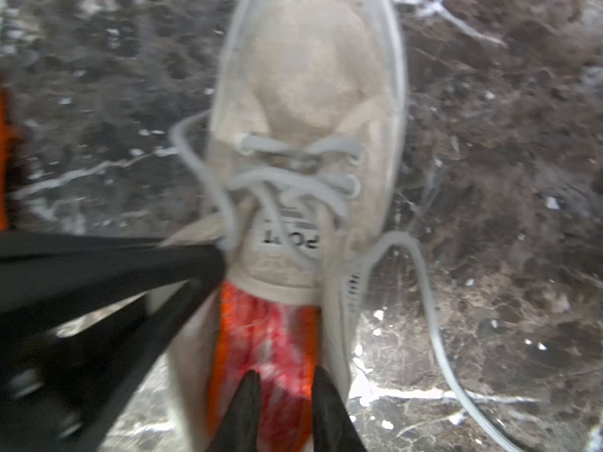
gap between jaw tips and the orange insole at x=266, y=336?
2.4 cm.
